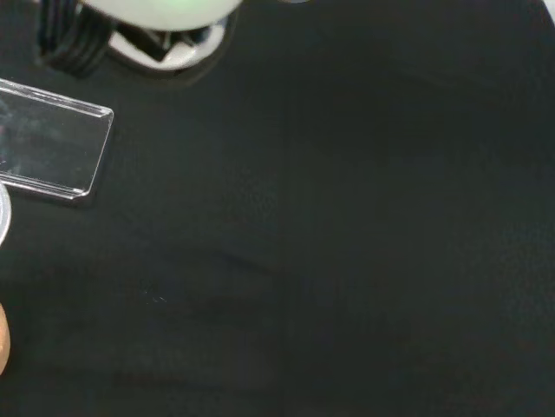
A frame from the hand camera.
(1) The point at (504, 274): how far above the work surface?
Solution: 0.0 centimeters
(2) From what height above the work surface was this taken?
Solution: 38.2 centimeters
